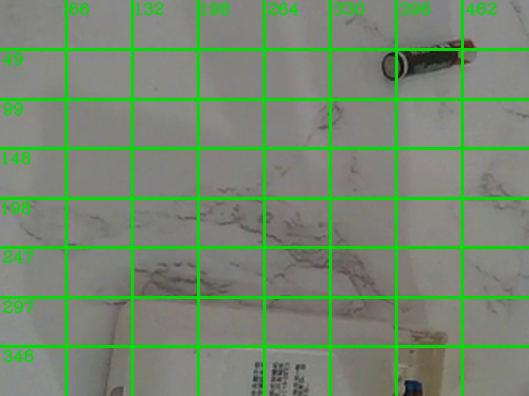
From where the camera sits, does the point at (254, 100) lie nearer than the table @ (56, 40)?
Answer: no
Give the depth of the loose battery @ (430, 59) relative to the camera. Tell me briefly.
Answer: Maybe 23.3 centimeters.
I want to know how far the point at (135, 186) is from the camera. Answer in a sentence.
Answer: That's 17.9 centimeters.
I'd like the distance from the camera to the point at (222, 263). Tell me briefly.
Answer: About 19.3 centimeters from the camera.
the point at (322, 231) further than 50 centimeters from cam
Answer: no
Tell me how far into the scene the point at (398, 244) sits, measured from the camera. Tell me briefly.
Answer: Somewhere near 23.4 centimeters.
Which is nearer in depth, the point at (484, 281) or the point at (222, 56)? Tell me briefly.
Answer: The point at (222, 56), I think.
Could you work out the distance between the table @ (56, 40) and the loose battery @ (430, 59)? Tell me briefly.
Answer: Estimated: 13.5 centimeters.
